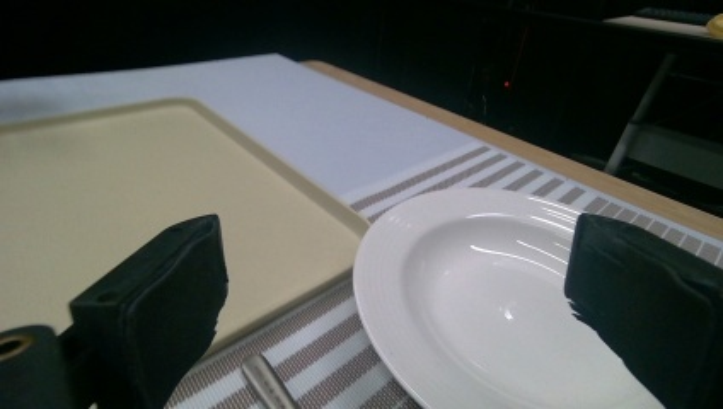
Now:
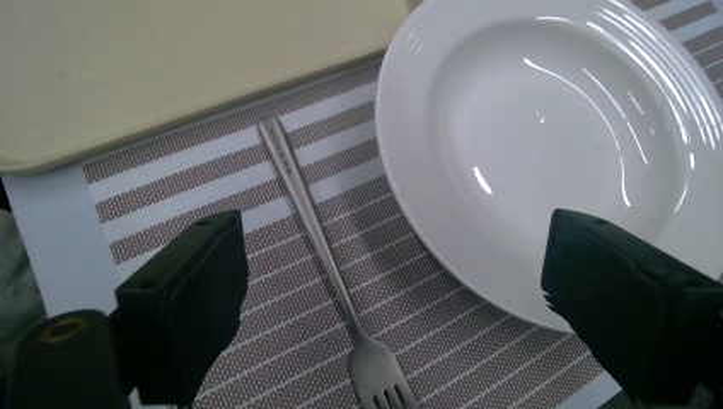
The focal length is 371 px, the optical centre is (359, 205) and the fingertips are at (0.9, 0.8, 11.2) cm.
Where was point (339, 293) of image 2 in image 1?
out of view
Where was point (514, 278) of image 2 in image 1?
out of view
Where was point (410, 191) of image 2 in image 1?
[419, 381]
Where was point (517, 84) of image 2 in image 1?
[473, 267]
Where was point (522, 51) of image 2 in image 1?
[467, 242]
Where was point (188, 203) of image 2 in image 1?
out of view
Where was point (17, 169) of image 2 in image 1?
out of view
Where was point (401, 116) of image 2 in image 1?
[385, 313]
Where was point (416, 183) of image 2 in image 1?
[422, 371]
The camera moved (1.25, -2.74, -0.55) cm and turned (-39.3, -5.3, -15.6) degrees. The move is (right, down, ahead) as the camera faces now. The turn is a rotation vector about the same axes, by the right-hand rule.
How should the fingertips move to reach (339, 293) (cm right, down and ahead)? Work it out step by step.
Same point in image 1: out of view, so can't triangulate
Depth by eye ≈ 19.0 cm
Right of the camera = (x - centre x) · depth / focal length = (339 - 359) · 19.0 / 371 = -1.0 cm
Down from the camera = (y - centre y) · depth / focal length = (293 - 205) · 19.0 / 371 = 4.5 cm
Offset = (right, down, depth) - fingertips = (-1.0, 4.5, 19.0) - (0.9, 0.8, 11.2) = (-1.9, 3.7, 7.8) cm
Is that point where the fingertips would close? no
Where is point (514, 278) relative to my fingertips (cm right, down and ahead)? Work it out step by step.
Same point in image 1: out of view, so can't triangulate
Depth by eye ≈ 18.1 cm
Right of the camera = (x - centre x) · depth / focal length = (514 - 359) · 18.1 / 371 = 7.6 cm
Down from the camera = (y - centre y) · depth / focal length = (278 - 205) · 18.1 / 371 = 3.6 cm
Offset = (right, down, depth) - fingertips = (7.6, 3.6, 18.1) - (0.9, 0.8, 11.2) = (6.7, 2.8, 6.9) cm
Is that point where the fingertips would close? no
